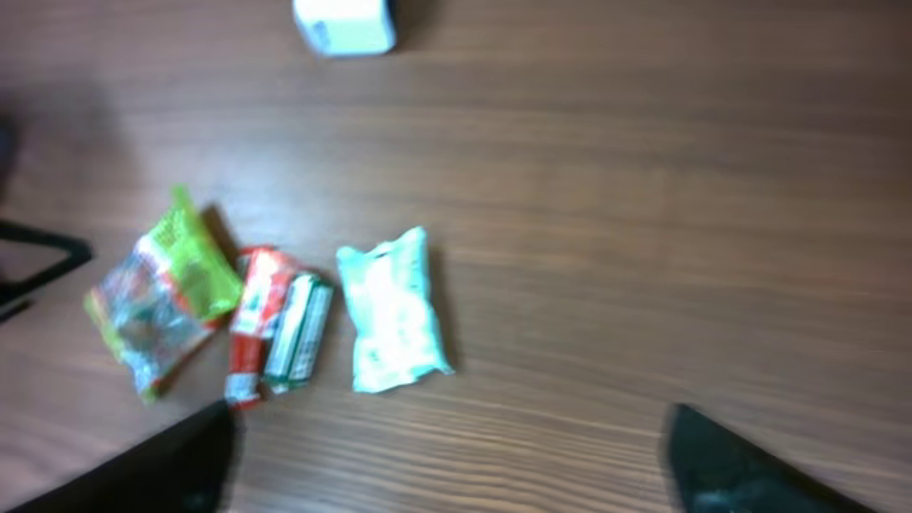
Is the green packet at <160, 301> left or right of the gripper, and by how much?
285 mm left

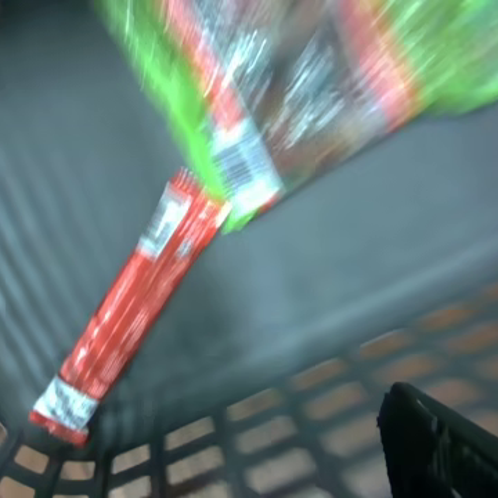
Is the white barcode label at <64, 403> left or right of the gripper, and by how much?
63 mm left

